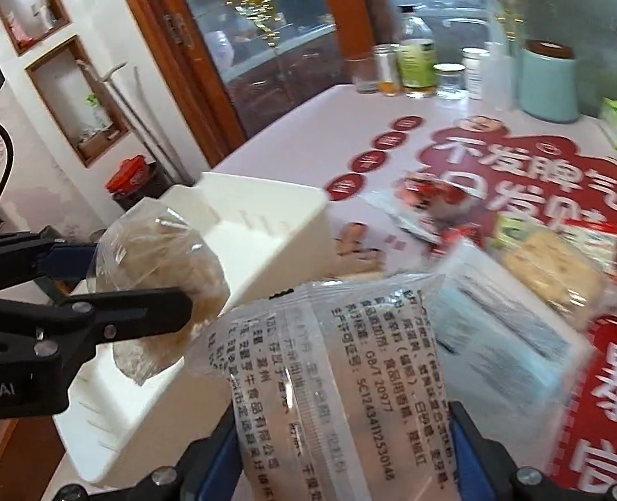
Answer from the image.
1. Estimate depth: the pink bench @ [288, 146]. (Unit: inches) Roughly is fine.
24 in.
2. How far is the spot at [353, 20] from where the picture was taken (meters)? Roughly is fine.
0.67 m.
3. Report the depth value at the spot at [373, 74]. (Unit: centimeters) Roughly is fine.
68 cm.
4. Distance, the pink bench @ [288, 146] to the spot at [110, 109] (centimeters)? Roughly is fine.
132 cm.
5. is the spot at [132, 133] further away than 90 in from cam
No.
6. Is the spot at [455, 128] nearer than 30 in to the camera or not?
Yes.
